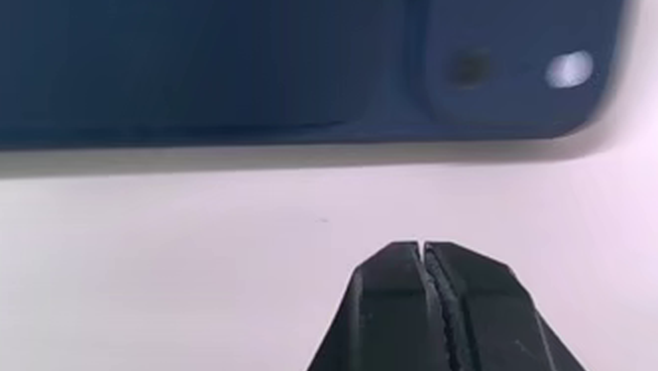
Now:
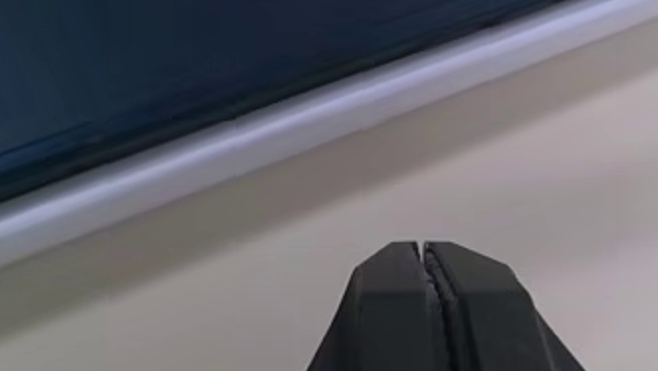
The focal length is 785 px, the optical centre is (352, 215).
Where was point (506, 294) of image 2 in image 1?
on the gripper
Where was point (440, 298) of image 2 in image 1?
on the gripper
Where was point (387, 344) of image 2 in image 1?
on the gripper
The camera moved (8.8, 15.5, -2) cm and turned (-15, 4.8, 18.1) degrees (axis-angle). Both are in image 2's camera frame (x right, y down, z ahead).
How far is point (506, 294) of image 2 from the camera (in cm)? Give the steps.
Same point in image 1: it moves with the camera, so can't triangulate
Depth by eye ≈ 7.6 cm
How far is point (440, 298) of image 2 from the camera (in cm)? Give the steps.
Same point in image 1: it moves with the camera, so can't triangulate
Depth by eye ≈ 7.9 cm
